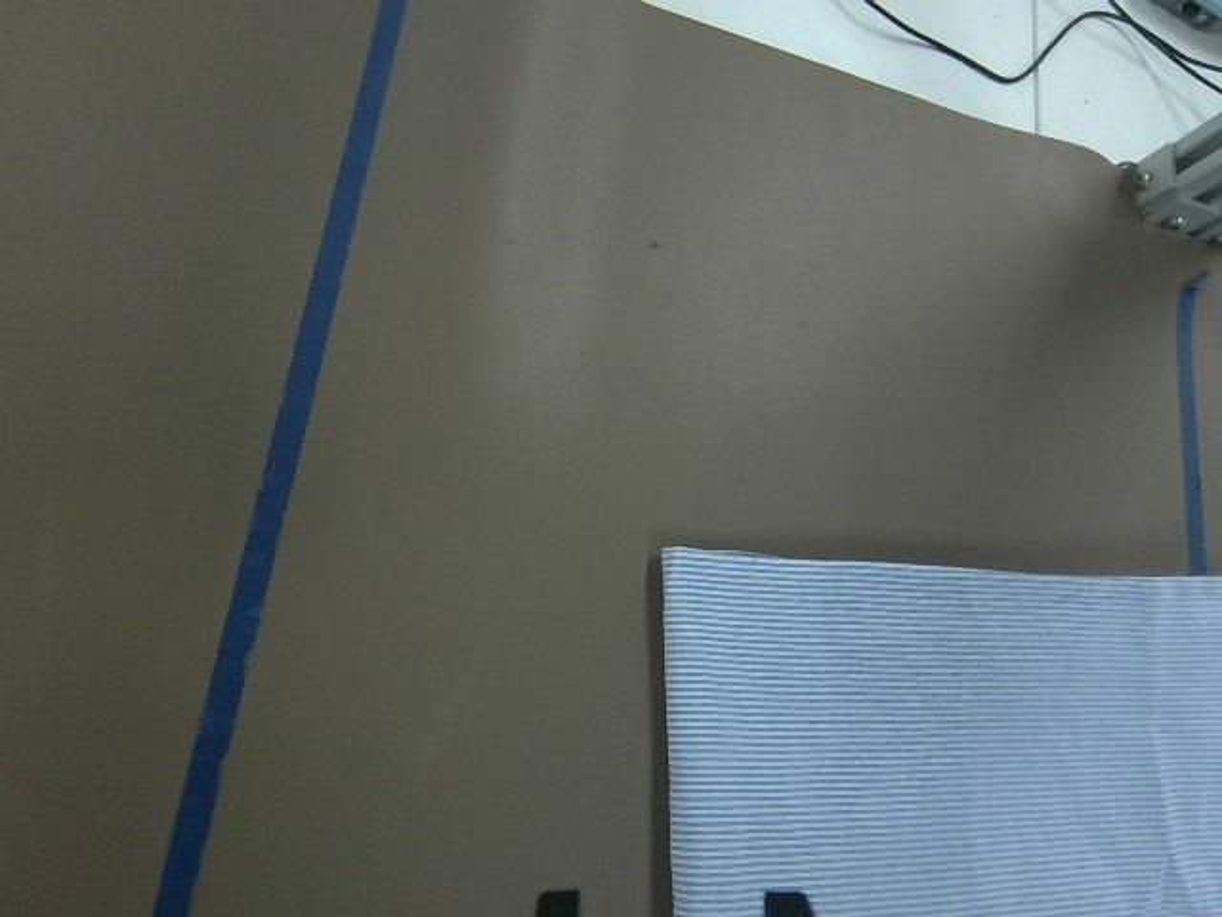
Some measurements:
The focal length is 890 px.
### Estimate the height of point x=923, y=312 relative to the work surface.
around 0.0 cm

